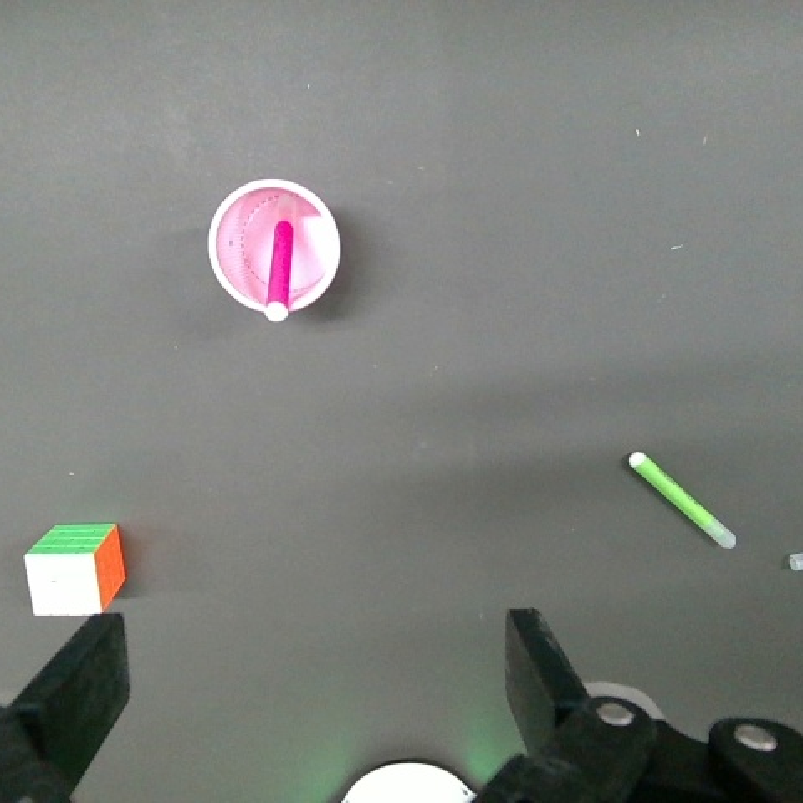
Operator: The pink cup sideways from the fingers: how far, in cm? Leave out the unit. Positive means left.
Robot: +2.4
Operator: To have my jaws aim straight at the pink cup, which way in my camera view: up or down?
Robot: up
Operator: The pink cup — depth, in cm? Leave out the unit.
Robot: 53.3
